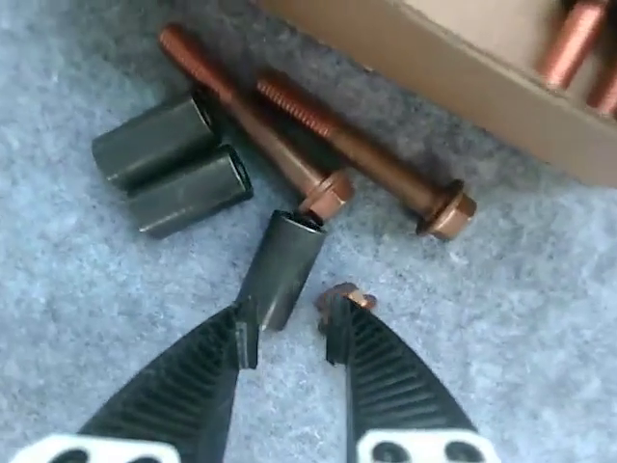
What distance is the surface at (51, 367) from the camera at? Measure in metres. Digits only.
0.156
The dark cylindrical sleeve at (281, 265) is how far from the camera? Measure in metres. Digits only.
0.132
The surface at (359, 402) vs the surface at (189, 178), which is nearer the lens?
surface at (359, 402)
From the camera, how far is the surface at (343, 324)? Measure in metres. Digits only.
0.115
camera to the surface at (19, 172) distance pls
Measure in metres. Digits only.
0.147
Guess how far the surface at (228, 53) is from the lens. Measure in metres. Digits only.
0.140
